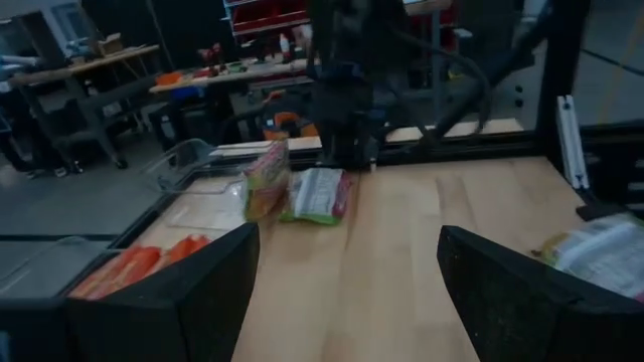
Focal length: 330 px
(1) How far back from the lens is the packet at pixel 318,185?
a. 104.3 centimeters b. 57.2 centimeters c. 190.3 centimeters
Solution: b. 57.2 centimeters
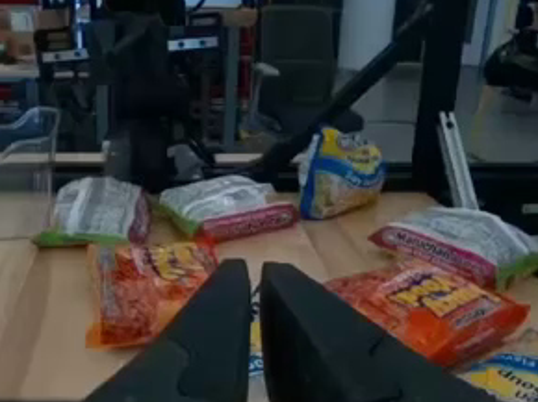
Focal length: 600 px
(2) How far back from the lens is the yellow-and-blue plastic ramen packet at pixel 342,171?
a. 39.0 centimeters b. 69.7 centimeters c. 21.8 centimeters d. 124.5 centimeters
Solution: b. 69.7 centimeters
